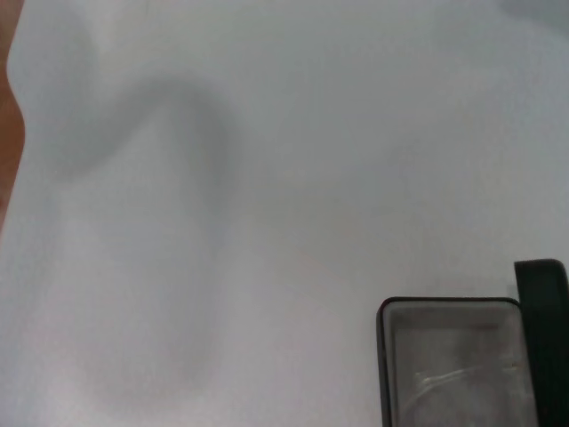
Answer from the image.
How much is the distance from point 68,106 to the case at pixel 384,357? Just about 22.6 cm.
Is point 68,106 at a shallower depth than the case at pixel 384,357? no
Is point 412,68 nearer the camera than point 427,258, or is it the reverse? Point 427,258.
From the camera, how far is point 306,265? That's 28.3 cm.
So how far away from us is point 115,205 in this picture? Roughly 29.4 cm.
distance point 427,258 and point 521,237 Around 5.1 cm.
So how far away from us is point 54,179 in this picture? I'd estimate 30.0 cm.
